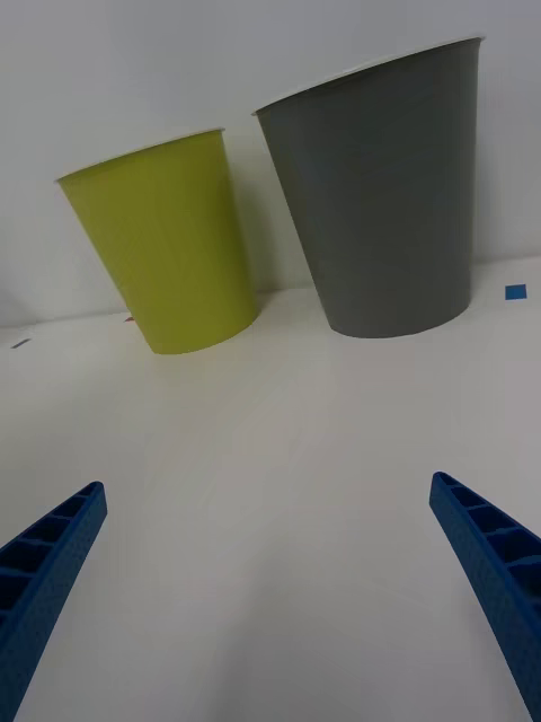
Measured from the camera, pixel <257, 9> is 48.6 centimetres away.
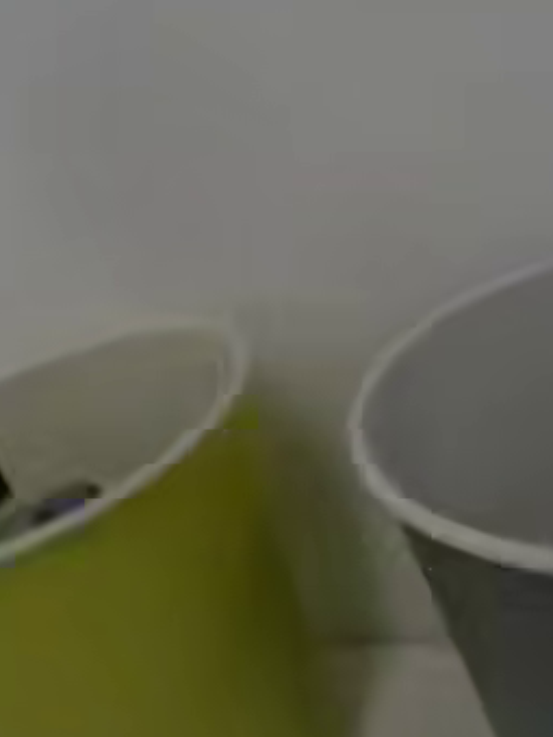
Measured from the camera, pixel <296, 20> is 35.1 centimetres away.
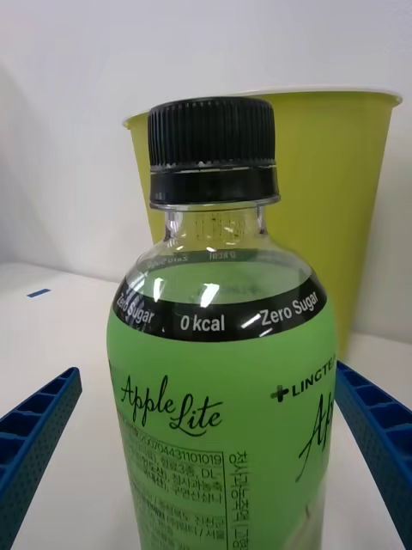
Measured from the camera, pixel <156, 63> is 42.0 centimetres away.
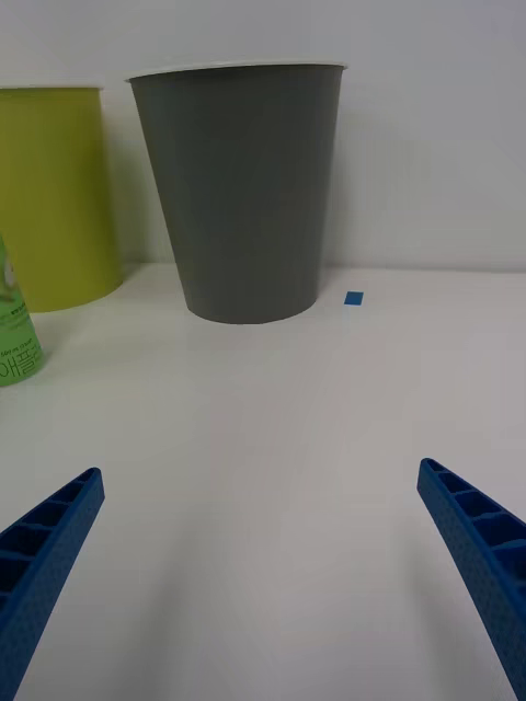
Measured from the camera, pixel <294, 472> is 27.2 centimetres away.
